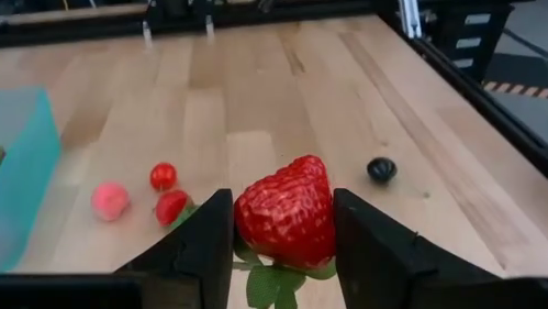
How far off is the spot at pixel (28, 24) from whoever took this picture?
0.625 m.
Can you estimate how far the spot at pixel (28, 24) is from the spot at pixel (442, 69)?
0.709 m.
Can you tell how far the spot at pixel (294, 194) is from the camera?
0.094 m.
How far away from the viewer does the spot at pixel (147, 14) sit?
0.609 m.
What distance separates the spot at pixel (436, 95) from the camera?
0.436 m.
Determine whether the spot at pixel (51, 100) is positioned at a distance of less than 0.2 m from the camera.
No.
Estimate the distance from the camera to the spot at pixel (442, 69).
0.482 m.
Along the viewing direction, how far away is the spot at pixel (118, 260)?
0.262 m.
